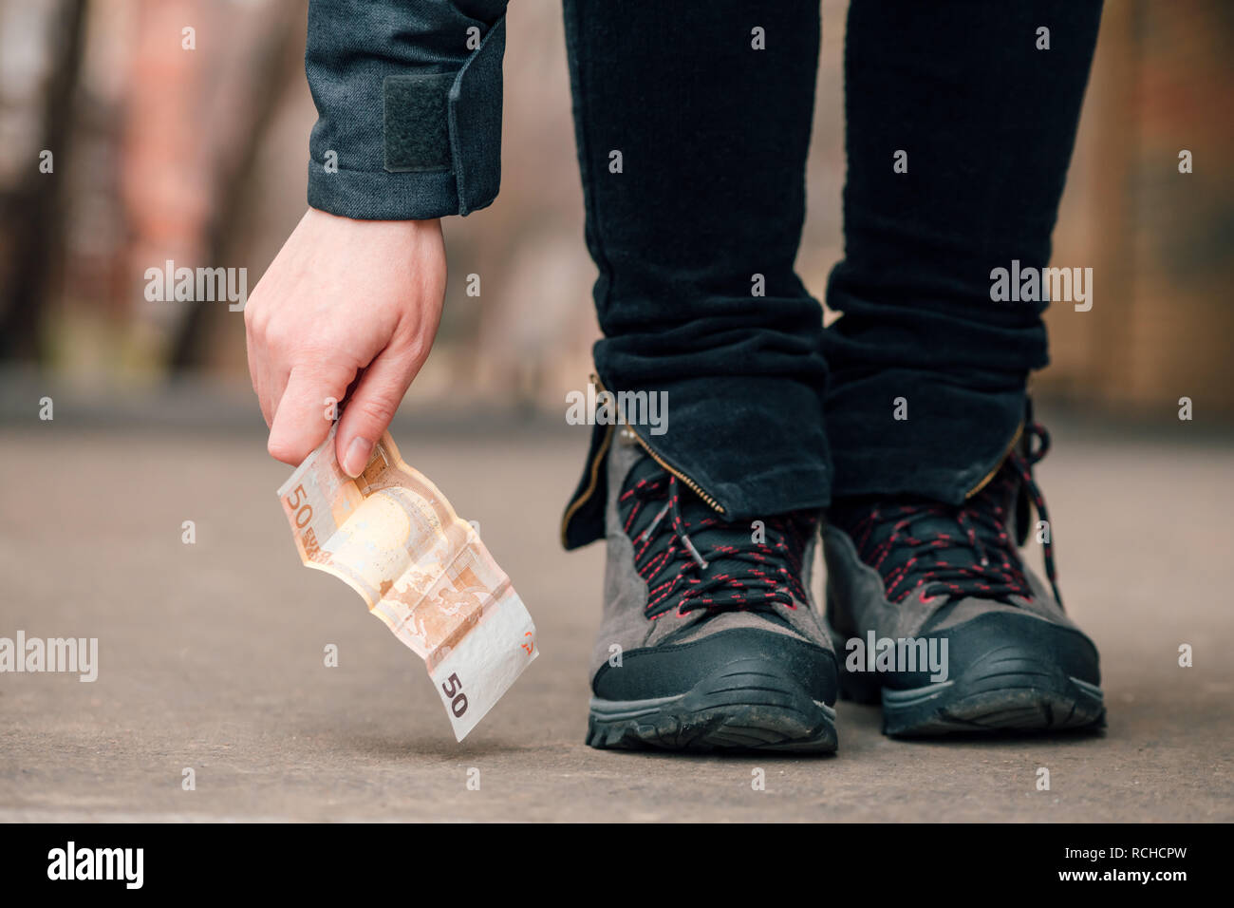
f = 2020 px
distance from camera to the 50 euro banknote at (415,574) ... 88 centimetres
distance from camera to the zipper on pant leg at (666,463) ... 91 centimetres
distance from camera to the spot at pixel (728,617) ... 88 centimetres
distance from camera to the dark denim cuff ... 84 centimetres
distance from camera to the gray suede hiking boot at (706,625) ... 88 centimetres
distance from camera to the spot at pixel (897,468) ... 97 centimetres
